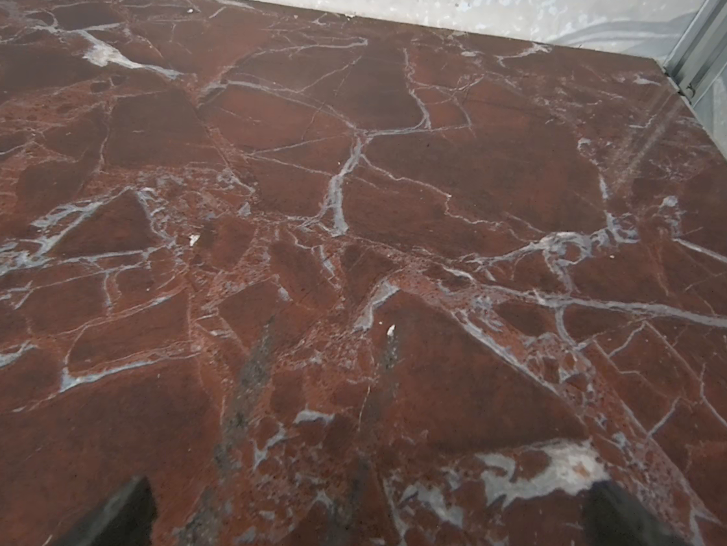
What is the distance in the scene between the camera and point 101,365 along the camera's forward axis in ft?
0.57

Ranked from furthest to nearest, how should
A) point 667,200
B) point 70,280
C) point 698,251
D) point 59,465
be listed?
point 667,200
point 698,251
point 70,280
point 59,465

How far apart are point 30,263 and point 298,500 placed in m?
0.15

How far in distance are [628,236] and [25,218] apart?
31.5 centimetres

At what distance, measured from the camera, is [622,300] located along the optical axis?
225 millimetres

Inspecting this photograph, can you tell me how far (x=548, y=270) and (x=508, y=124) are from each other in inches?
4.63

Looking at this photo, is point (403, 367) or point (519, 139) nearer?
point (403, 367)

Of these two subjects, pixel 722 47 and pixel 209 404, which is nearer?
pixel 209 404

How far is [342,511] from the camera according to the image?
0.511 ft

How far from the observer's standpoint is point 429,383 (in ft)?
0.61

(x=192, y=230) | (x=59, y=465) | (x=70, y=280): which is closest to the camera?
(x=59, y=465)

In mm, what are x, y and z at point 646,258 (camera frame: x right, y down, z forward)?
(157, -8, 244)

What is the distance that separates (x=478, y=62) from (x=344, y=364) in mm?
266

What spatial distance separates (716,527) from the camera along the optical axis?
6.66 inches

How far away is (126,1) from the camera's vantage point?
32.6 centimetres

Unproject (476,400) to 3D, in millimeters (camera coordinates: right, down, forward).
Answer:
(47, 49, 185)

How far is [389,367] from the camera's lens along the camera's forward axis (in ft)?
0.62

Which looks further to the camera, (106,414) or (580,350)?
(580,350)

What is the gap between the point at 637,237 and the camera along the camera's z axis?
0.25m

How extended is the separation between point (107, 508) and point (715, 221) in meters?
0.33

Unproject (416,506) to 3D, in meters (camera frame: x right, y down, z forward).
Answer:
(0.019, 0.077, 0.160)

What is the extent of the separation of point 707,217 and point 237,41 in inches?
13.15

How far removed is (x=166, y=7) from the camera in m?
0.33
